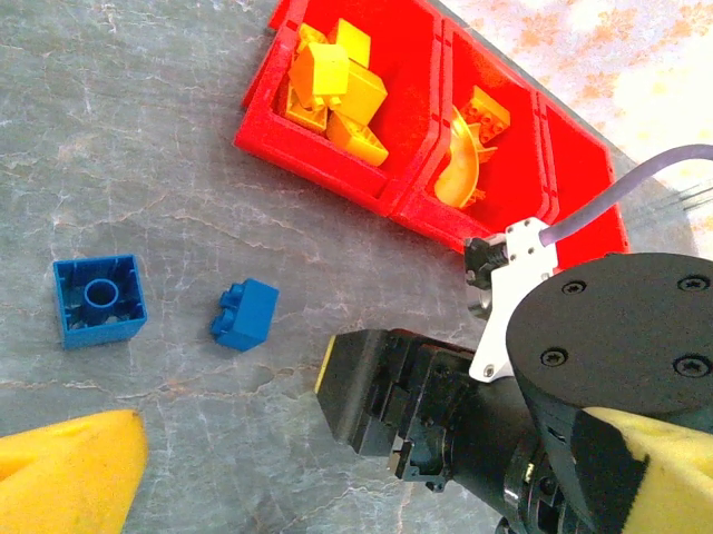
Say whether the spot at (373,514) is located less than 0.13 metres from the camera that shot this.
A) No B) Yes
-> A) No
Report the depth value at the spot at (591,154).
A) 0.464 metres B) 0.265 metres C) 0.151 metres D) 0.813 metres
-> A) 0.464 metres
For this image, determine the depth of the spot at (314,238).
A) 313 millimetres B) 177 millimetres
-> A) 313 millimetres
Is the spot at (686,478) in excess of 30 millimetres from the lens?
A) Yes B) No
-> A) Yes
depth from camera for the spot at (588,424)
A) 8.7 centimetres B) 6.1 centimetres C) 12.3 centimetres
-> A) 8.7 centimetres
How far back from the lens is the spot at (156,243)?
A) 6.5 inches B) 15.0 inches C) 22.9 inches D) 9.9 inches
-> D) 9.9 inches
